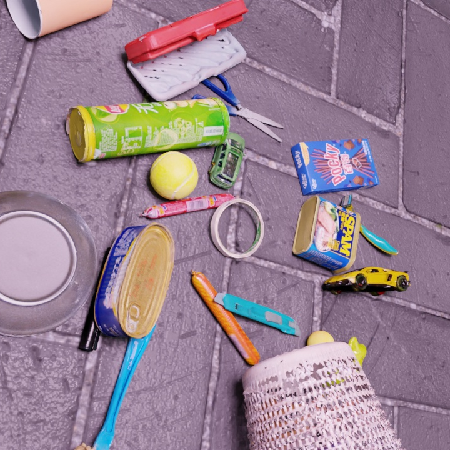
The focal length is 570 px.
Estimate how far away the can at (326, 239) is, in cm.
90.0
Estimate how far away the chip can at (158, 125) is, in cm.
78.2
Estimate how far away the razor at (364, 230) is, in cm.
96.8
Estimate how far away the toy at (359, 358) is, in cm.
85.8
